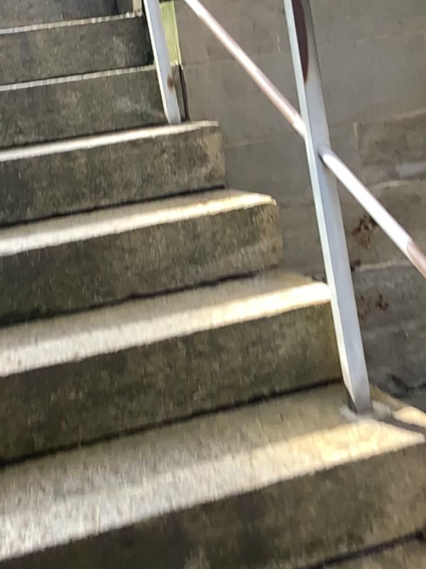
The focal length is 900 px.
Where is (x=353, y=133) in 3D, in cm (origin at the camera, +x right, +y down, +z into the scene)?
(43, -46, 273)

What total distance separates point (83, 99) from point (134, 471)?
134 cm

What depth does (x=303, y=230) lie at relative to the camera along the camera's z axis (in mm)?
2640

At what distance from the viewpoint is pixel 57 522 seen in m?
1.39

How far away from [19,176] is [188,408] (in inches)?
31.4

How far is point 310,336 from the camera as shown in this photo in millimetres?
1782

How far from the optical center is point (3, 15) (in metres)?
2.96

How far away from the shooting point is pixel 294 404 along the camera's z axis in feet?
5.77

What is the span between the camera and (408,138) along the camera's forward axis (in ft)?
9.15

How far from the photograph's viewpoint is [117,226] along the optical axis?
199 cm

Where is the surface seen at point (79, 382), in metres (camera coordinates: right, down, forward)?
(-0.24, 0.18, 1.63)

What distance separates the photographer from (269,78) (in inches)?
102

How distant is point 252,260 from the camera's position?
2054 millimetres

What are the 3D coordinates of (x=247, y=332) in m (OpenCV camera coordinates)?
(0.07, 0.09, 1.73)
